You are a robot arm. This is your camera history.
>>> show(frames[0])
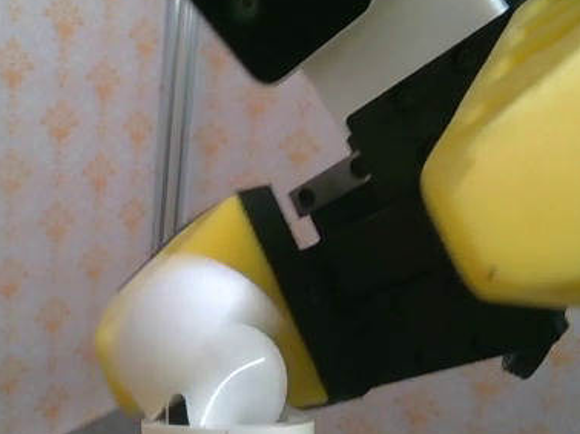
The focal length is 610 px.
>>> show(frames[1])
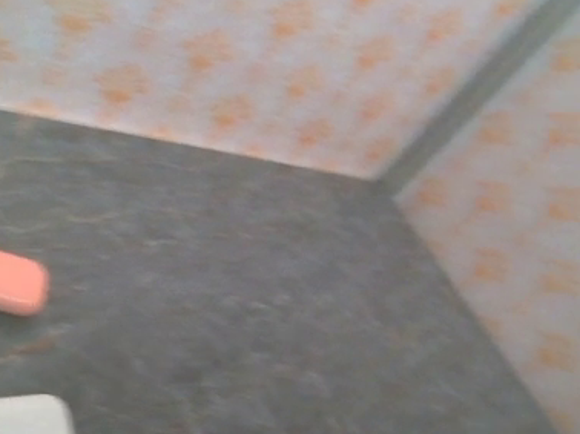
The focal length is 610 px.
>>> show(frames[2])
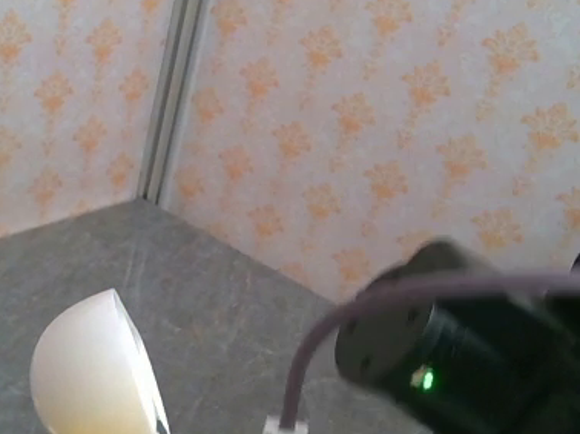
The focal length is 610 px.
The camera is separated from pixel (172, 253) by 77.3 centimeters.
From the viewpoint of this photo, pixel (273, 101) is 82.8 centimeters away.
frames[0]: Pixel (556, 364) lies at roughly 70.0 centimeters from the camera.
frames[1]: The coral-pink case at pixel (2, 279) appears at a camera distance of 37.7 centimeters.
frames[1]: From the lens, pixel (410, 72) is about 81.8 centimeters away.
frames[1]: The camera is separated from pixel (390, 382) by 59.0 centimeters.
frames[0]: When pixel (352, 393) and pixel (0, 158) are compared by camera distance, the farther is pixel (0, 158).
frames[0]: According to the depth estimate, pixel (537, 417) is 71.1 centimeters from the camera.
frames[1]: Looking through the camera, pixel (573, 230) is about 79.3 centimeters away.
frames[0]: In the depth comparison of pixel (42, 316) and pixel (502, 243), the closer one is pixel (502, 243).
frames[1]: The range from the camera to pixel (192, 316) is 49.0 centimeters.
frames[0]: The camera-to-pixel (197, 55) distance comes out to 88.5 centimeters.
